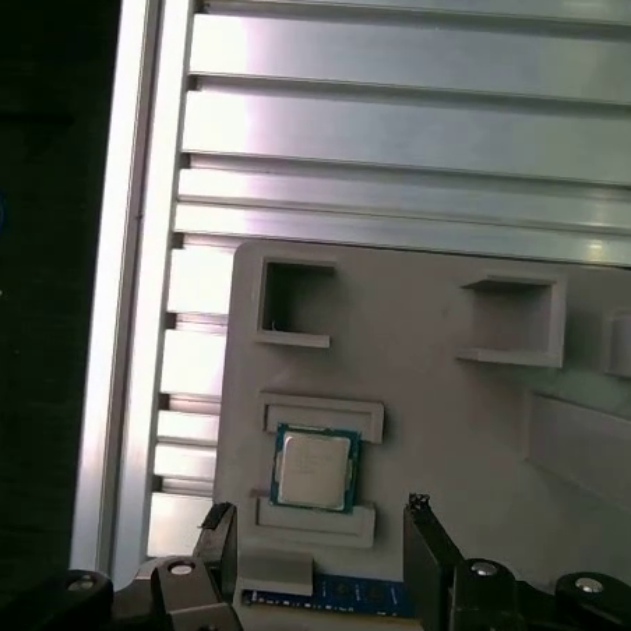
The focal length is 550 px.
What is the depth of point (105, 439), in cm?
27.3
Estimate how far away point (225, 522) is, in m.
0.136
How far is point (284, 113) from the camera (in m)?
0.276
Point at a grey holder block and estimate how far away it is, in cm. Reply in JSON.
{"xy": [321, 412], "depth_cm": 25.4}
